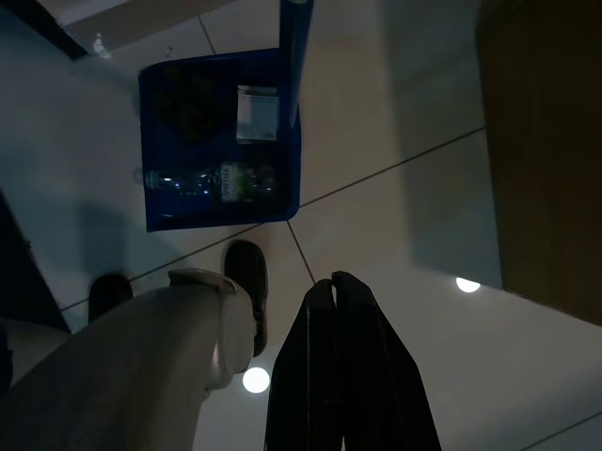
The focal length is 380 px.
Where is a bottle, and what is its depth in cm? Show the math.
Position in the image: (230, 182)
Opposite edges: (145, 182), (275, 182)
Size in pixels = 275 - 145 = 130 px
Actual size ≈ 20.3 cm
Depth = focal length · actual size / size in pixels = 380 · 20.3 / 130 = 59.3 cm
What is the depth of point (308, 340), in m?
0.078
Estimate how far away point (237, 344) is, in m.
0.331
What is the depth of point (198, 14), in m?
0.620
